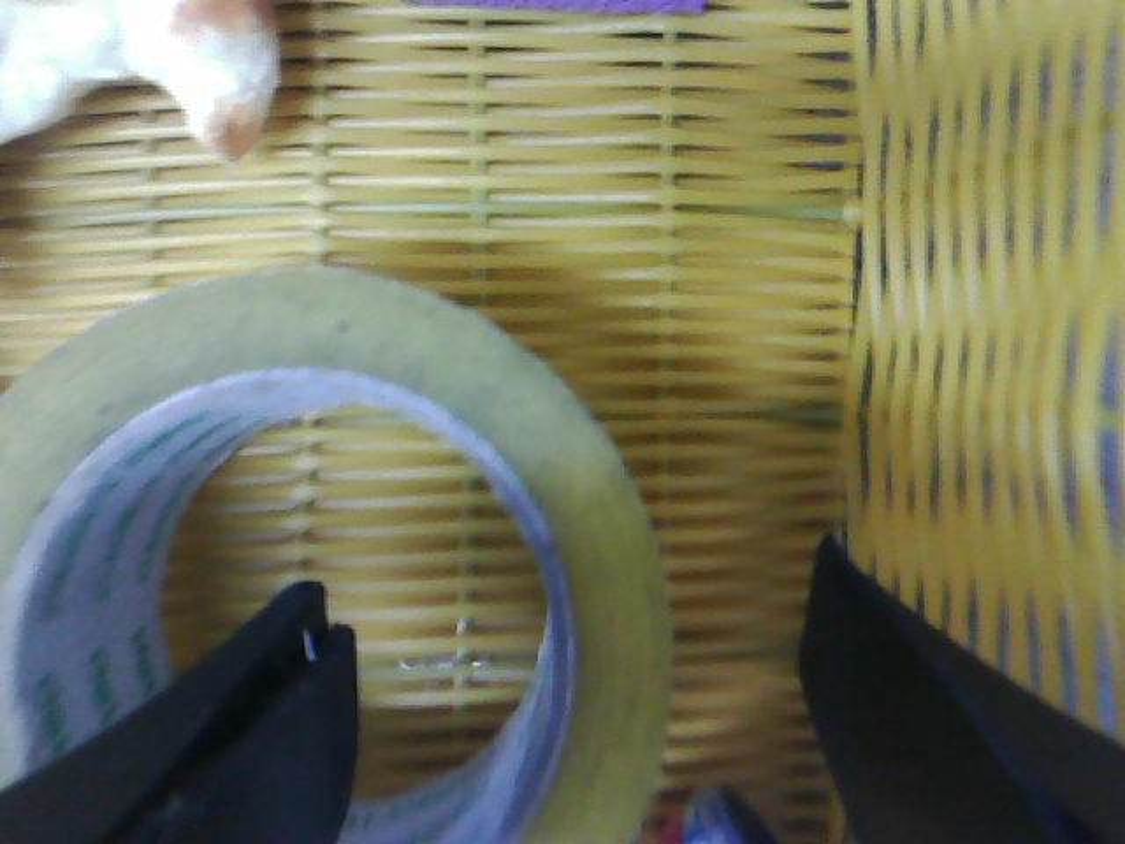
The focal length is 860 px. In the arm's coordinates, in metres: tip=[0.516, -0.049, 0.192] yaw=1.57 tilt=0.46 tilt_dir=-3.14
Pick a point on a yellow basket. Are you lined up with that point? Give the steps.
Yellow basket: at (658, 194)
Going straight down, the gripper lands at: (579, 627)
Gap right in the image ≈ 0.018 m
Gap up in the image ≈ 0.079 m
Image right, in the arm's axes = (cos(yaw), sin(yaw)) = (cos(1.57), sin(1.57)) = (0.001, 1.000)
Image up, in the arm's axes = (-sin(yaw), cos(yaw)) = (-1.000, 0.001)
Move = gap right · image right + gap up · image up = 0.018 · (0.001, 1.000) + 0.079 · (-1.000, 0.001) = (-0.079, 0.018) m
Target = tip + move = (0.516, -0.049) + (-0.079, 0.018) = (0.437, -0.031) m
Length of the move = √((-0.079)² + 0.018²) = 0.081 m
Lined up (within 0.02 m)? 0.081 ≥ 0.02, so no
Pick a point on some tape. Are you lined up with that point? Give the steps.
Tape: at (115, 429)
Going straight down, the gripper lands at: (579, 627)
Gap right in the image ≈ -0.066 m
Gap up in the image ≈ 0.030 m
Image right, in the arm's axes = (cos(yaw), sin(yaw)) = (cos(1.57), sin(1.57)) = (0.001, 1.000)
Image up, in the arm's axes = (-sin(yaw), cos(yaw)) = (-1.000, 0.001)
Move = gap right · image right + gap up · image up = -0.066 · (0.001, 1.000) + 0.030 · (-1.000, 0.001) = (-0.030, -0.066) m
Target = tip + move = (0.516, -0.049) + (-0.030, -0.066) = (0.486, -0.115) m
Length of the move = √((-0.030)² + (-0.066)²) = 0.072 m
Lined up (within 0.02 m)? 0.072 ≥ 0.02, so no
